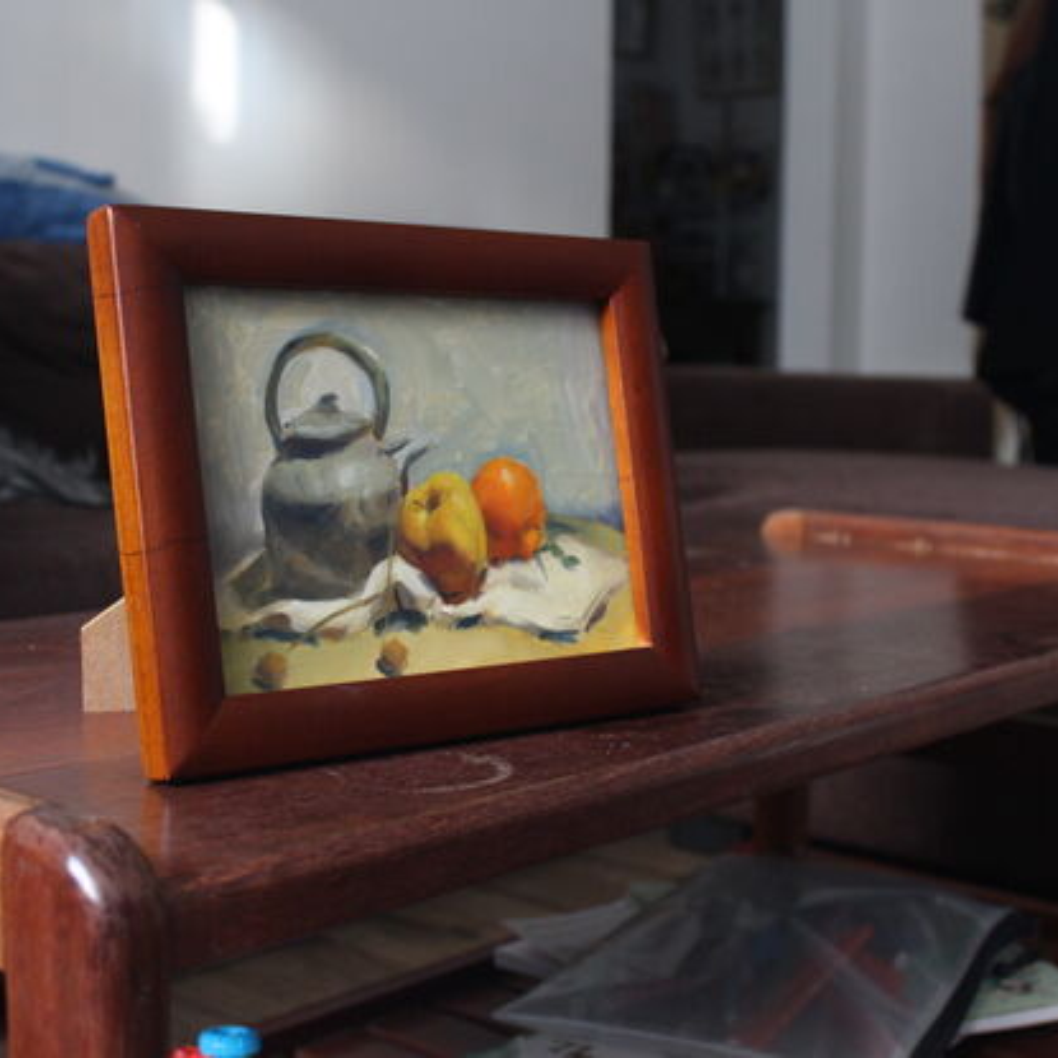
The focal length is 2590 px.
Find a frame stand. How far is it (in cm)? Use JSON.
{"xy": [105, 664], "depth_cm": 116.7}
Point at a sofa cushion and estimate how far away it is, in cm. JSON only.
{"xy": [14, 340], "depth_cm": 270.9}
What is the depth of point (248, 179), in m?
3.66
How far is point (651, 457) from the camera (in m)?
1.23
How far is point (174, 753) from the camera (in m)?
1.03
